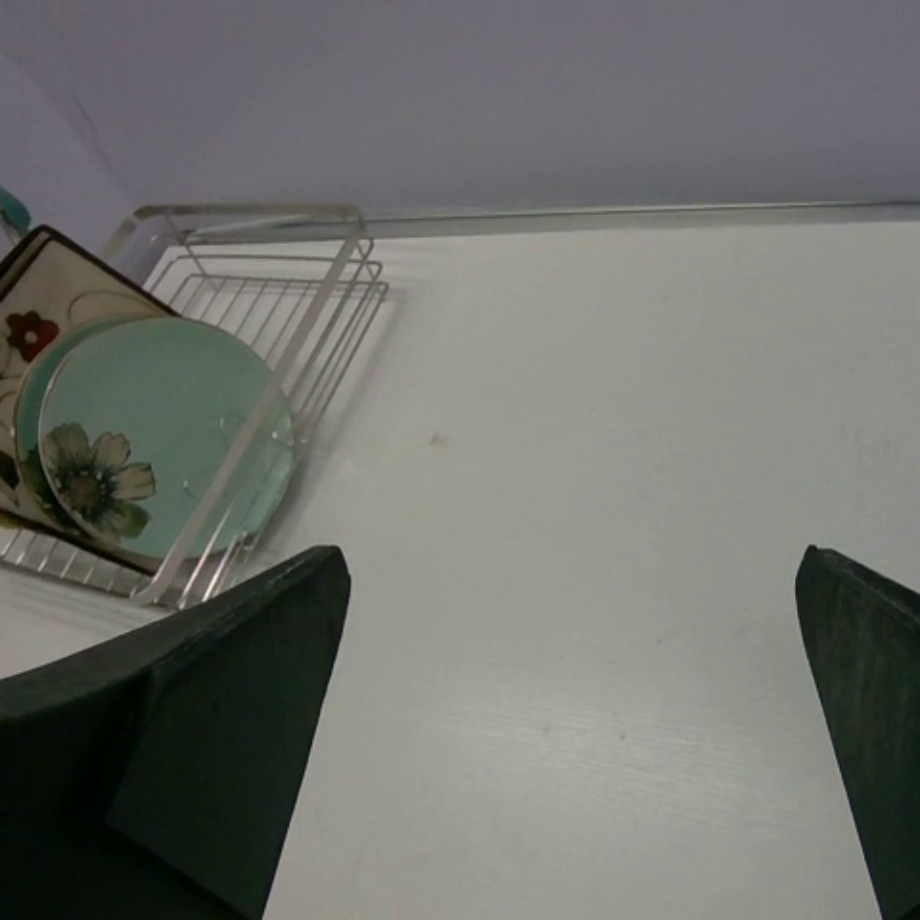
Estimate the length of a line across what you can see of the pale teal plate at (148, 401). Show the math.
Physical size: about 19.6 cm
Opposite edges: (40, 450), (290, 424)
Size in the image = sqrt((290 - 40)^2 + (450 - 424)^2) = 251 px
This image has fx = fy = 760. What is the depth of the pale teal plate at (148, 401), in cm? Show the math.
Distance from the camera = focal length * physical size / size in the image = 760 * 19.6 / 251 = 59.3 cm
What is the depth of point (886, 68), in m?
0.57
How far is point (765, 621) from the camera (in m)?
0.51
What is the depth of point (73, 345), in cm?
57.4
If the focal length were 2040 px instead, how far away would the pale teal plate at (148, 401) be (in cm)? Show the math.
Distance from the camera = focal length * physical size / size in the image = 2040 * 19.6 / 251 = 159.3 cm
